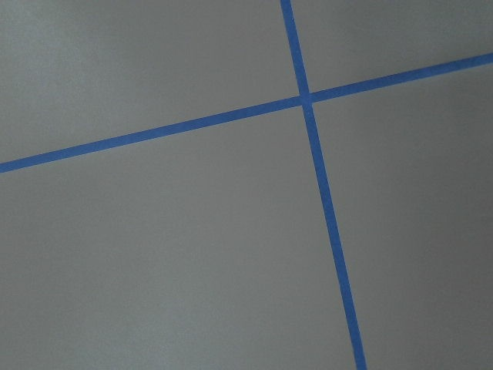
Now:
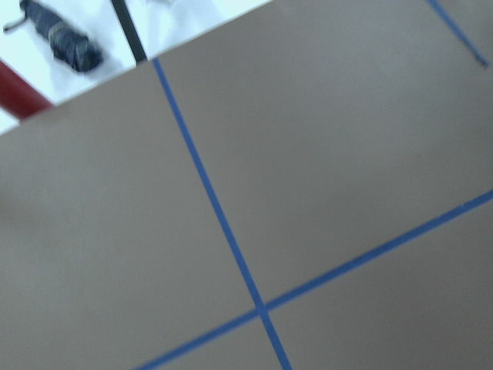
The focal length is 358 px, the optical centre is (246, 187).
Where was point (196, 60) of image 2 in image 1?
out of view
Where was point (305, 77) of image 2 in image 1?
out of view
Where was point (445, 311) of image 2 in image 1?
out of view
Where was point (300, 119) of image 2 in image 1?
out of view
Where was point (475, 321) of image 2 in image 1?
out of view
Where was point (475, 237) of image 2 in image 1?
out of view
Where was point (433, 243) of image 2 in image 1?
out of view
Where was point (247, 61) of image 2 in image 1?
out of view
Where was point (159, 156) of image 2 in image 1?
out of view
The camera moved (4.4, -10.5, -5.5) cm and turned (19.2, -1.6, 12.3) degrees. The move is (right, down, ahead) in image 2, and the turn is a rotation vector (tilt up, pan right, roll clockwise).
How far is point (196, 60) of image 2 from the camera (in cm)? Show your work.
Match in image 1: out of view, so can't triangulate
Estimated depth ≈ 52.9 cm
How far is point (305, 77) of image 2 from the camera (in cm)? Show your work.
Match in image 1: out of view, so can't triangulate
Estimated depth ≈ 49.8 cm
